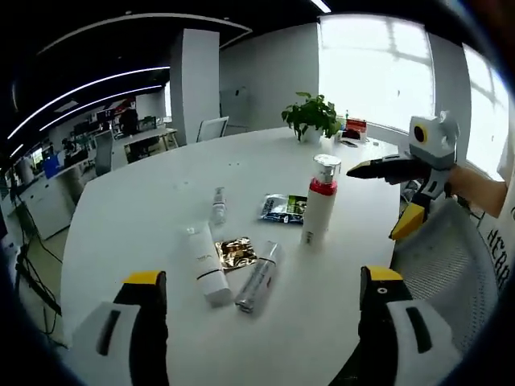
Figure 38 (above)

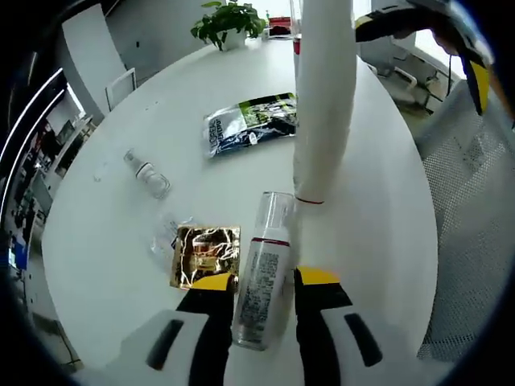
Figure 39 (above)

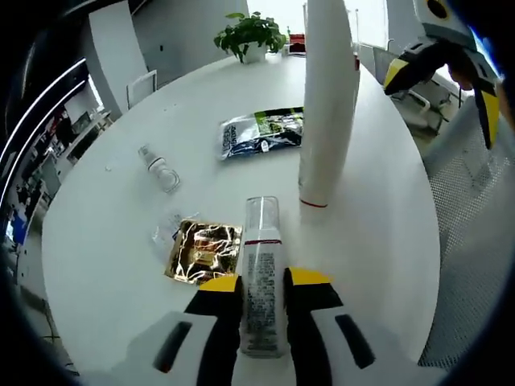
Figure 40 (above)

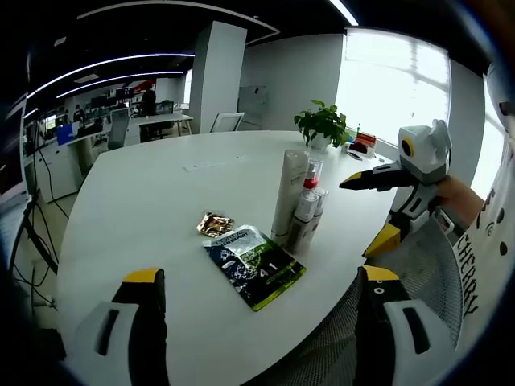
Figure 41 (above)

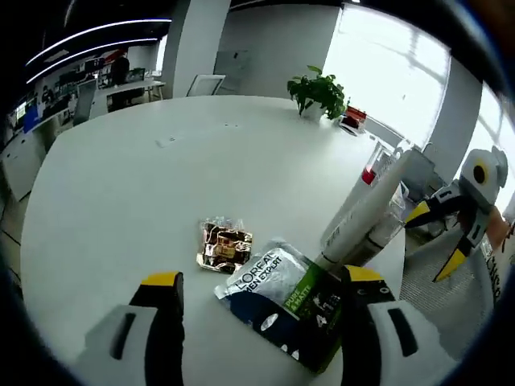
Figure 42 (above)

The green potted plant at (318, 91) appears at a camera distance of 78 centimeters.
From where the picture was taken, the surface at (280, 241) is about 23 centimeters away.
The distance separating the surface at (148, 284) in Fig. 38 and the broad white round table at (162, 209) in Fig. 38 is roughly 38 centimeters.
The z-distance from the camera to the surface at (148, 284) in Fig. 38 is 7 centimeters.
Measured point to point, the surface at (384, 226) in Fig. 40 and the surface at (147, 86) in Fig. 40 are 140 centimeters apart.
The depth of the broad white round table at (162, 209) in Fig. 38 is 40 centimeters.
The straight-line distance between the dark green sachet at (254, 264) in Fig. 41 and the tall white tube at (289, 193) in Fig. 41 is 13 centimeters.
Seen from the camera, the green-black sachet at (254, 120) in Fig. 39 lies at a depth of 23 centimeters.
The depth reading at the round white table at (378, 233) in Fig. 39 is 13 centimeters.
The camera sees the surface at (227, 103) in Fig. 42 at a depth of 82 centimeters.
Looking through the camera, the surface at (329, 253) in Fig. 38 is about 28 centimeters away.
